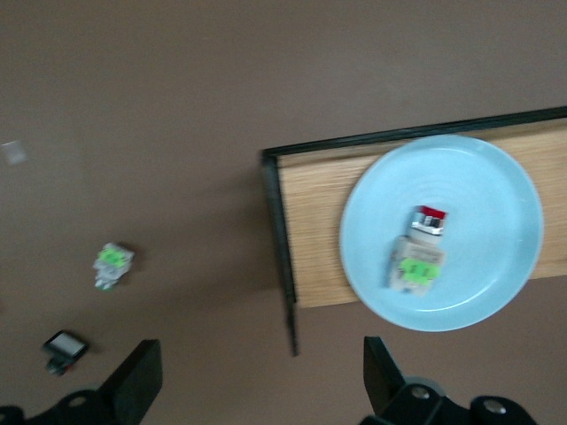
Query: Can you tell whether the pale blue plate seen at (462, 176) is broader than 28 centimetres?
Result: no
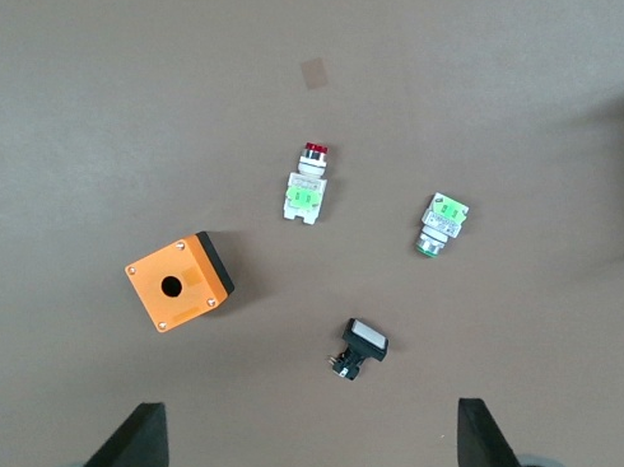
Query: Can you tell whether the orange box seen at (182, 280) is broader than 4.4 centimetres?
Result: yes
